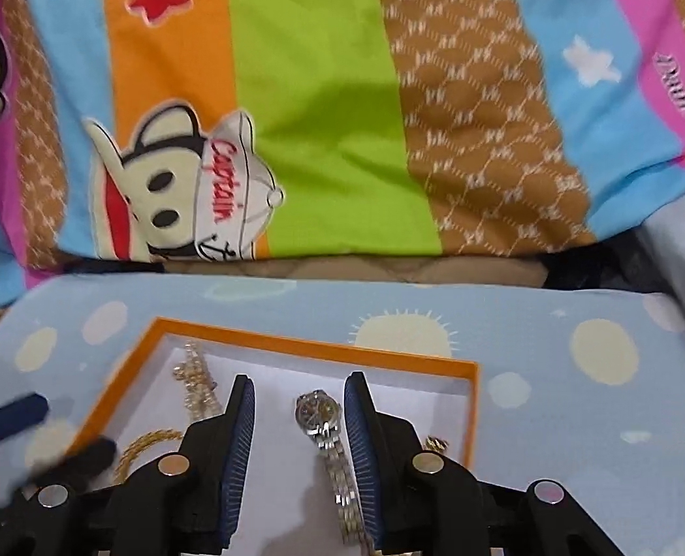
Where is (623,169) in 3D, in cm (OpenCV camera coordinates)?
(23.7, -9.0, 27.0)

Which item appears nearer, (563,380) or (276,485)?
(276,485)

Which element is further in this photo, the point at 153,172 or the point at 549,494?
the point at 153,172

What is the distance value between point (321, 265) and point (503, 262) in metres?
0.161

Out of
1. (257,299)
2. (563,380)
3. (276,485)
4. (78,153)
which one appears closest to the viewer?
(276,485)

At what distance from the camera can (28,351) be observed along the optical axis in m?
0.284

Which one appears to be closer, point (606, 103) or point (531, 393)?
point (531, 393)

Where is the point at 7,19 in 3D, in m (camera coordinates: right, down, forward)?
(-0.459, -0.381, 0.332)

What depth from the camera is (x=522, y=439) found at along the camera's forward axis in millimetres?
191

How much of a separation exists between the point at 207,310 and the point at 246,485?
141 millimetres

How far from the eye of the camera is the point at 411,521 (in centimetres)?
6.3

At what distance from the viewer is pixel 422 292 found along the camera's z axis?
282mm

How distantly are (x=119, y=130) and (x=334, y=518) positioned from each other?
14.87 inches

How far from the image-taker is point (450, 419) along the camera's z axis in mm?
205

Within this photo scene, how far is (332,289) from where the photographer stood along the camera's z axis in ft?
0.972

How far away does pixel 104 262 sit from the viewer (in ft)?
1.348

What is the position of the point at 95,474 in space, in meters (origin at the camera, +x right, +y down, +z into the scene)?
(-0.100, 0.082, 0.130)

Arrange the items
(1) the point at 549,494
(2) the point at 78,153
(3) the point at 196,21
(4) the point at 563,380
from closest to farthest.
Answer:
(1) the point at 549,494, (4) the point at 563,380, (3) the point at 196,21, (2) the point at 78,153

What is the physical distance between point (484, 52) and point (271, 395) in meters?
0.331

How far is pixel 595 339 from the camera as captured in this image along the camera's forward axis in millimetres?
229

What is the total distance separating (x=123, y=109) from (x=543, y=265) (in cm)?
42.9

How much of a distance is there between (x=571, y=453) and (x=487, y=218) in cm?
21.1

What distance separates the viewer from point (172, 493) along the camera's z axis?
0.208 ft
